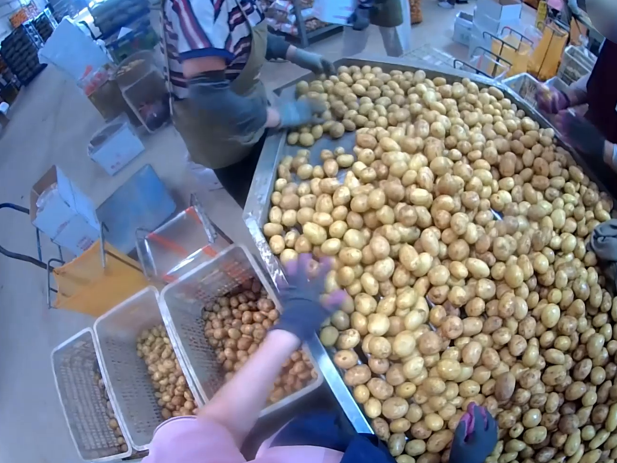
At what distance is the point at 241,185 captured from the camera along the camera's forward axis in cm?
103.9

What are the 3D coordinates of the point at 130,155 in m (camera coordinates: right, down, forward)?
(-1.421, -0.602, 1.962)

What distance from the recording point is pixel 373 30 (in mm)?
1537

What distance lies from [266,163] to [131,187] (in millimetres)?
1297

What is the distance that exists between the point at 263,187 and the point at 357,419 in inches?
22.17

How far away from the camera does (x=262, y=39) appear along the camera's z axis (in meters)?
0.644

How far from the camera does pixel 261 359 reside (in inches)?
15.83

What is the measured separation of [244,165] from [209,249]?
0.323 meters

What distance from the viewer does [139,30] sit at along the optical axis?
1.595 metres

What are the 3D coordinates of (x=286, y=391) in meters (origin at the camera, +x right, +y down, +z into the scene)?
(-0.067, 0.556, 0.902)

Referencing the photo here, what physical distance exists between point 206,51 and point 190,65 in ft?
0.183

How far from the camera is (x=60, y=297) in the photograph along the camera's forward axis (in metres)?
0.811

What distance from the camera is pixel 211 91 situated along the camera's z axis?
57.3cm

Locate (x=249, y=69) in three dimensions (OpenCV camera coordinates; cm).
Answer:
(-14.8, -42.2, 66.7)

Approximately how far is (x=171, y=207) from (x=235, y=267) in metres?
0.675

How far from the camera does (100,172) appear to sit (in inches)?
77.48

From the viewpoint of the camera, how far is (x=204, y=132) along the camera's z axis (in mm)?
709

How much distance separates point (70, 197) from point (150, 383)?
3.740ft
